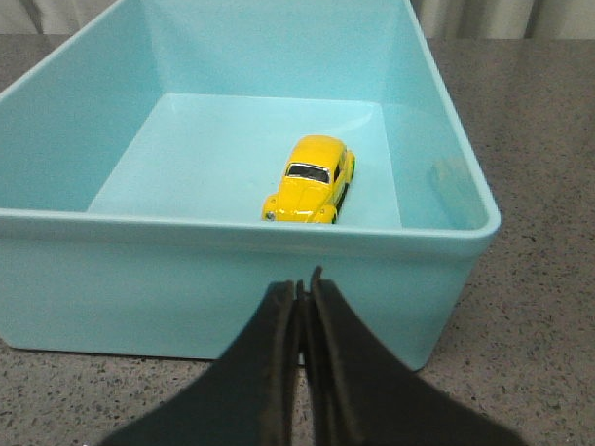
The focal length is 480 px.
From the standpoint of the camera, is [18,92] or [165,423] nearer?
[165,423]

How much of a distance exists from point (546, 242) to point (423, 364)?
14.1cm

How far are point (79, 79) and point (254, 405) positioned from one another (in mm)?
306

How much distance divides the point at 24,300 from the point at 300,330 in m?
0.16

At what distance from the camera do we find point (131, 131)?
398 millimetres

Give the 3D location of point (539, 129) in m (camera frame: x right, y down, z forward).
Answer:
(0.220, -0.086, 0.434)

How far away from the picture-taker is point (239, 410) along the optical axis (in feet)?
0.22

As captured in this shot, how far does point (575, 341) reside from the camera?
259 mm

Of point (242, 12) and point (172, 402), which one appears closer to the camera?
point (172, 402)

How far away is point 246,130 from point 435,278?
273 millimetres

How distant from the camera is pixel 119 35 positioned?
37.0cm

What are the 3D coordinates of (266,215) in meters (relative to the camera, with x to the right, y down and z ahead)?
(-0.020, -0.005, 0.307)

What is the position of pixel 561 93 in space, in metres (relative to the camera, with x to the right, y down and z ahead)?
(0.273, -0.134, 0.491)

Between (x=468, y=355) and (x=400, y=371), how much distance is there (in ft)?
0.64

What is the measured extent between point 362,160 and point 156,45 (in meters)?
0.22

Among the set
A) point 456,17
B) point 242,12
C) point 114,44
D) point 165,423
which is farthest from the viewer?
point 456,17

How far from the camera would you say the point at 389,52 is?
428 millimetres

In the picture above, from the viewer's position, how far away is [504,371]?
0.803 feet

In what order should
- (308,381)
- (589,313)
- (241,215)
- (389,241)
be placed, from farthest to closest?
1. (241,215)
2. (589,313)
3. (389,241)
4. (308,381)

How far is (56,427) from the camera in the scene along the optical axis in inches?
8.74

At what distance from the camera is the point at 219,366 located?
0.08 metres

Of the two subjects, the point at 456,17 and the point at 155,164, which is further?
the point at 456,17

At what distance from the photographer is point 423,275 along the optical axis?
188mm
